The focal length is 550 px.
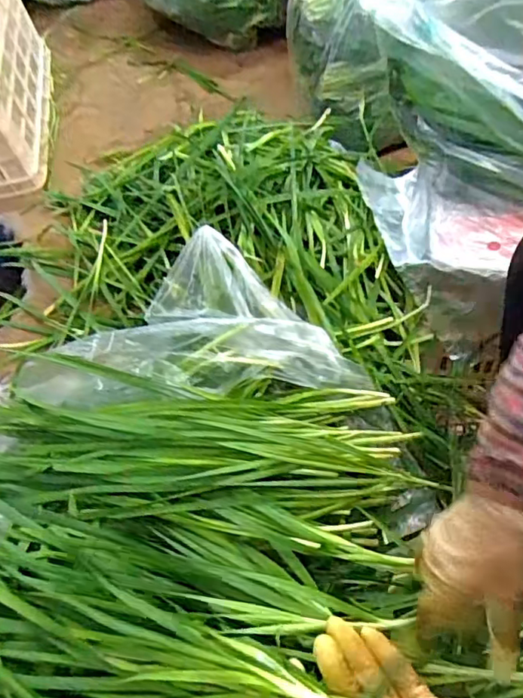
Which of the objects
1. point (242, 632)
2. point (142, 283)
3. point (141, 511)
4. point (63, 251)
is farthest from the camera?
point (63, 251)

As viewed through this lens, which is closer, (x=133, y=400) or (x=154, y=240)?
(x=133, y=400)

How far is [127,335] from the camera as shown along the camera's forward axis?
0.666m

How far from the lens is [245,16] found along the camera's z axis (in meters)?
1.430

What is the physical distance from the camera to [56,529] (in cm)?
55.6

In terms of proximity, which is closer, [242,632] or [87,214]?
[242,632]

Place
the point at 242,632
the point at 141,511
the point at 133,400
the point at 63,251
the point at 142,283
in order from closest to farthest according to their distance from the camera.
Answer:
the point at 242,632, the point at 141,511, the point at 133,400, the point at 142,283, the point at 63,251

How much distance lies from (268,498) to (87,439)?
0.208 m

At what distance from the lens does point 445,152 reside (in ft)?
2.309

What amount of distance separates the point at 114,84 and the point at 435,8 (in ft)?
3.613

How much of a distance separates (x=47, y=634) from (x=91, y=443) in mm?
205

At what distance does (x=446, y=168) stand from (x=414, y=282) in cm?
16.3

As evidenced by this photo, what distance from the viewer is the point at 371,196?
78.2 centimetres

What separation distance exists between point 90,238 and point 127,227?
0.068m

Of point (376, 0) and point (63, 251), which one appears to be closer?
point (376, 0)

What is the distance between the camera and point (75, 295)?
0.865 metres

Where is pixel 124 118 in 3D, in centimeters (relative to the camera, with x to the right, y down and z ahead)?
(-30.7, -53.1, 144.1)

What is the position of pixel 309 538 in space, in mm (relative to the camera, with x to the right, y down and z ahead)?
(51, 192, 521)

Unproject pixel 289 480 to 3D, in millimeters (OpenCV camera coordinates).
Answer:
(33, 144, 570)

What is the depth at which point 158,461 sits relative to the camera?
1.921 ft

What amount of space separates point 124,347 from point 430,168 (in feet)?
1.472

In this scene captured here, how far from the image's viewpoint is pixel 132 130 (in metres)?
1.422

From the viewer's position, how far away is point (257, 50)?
4.957 feet
